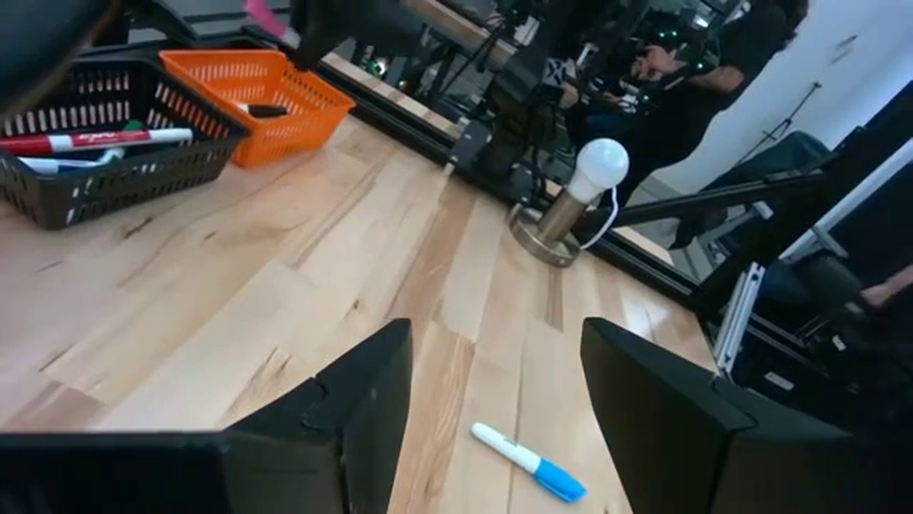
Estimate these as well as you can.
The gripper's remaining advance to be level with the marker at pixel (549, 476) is 6 inches.
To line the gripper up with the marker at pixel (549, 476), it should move 2 inches right and 7 inches down.
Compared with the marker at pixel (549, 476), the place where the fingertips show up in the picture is higher.
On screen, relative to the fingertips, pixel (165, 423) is lower.
